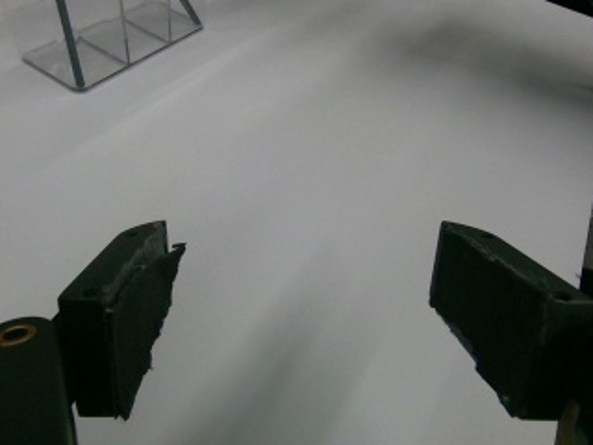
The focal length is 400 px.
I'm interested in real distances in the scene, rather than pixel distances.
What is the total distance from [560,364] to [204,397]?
0.406 feet

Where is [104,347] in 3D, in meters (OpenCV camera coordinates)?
(-0.033, 0.021, 0.066)

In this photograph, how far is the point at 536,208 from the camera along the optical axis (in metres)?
0.266

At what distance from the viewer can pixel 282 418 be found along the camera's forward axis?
0.515 feet

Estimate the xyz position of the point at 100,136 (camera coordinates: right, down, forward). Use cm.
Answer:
(-11.5, -5.1, 22.7)

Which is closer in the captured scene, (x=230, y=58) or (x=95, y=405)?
(x=95, y=405)

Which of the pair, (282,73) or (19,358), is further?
(282,73)

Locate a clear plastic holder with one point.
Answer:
[104, 38]

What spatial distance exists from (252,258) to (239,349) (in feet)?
0.152

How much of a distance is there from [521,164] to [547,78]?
0.459 feet

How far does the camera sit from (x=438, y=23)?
40.4 cm

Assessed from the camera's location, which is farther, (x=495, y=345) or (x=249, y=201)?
(x=249, y=201)

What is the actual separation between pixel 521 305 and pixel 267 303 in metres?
0.125

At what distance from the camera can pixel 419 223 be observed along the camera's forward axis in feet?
0.776

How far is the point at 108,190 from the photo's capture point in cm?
20.6

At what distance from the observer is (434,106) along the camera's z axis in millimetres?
313

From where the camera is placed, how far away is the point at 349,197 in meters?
0.238

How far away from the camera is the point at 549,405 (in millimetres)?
76
